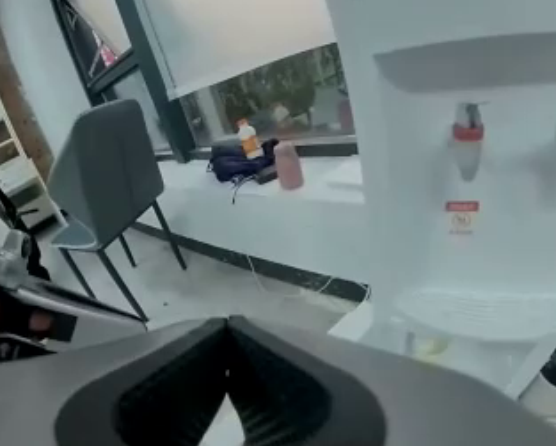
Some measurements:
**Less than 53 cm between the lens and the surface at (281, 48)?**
no

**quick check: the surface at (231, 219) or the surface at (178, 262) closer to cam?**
surface at (231, 219)

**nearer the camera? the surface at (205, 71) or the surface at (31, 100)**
surface at (205, 71)

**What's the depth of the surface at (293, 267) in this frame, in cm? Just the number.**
94.5

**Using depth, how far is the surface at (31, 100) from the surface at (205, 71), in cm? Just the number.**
232.5

